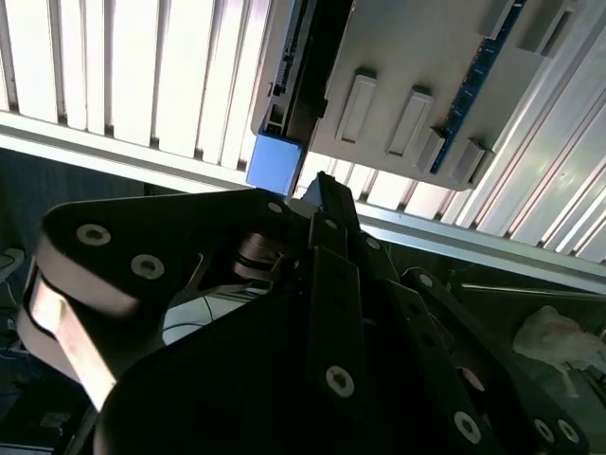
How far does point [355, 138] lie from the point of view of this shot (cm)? 31.5
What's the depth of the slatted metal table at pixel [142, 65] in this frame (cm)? 29.9
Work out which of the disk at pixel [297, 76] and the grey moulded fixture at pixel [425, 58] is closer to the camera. disk
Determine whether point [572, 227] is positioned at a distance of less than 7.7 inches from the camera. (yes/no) No.
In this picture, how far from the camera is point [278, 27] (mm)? 279
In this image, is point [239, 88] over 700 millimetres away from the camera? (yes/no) No.
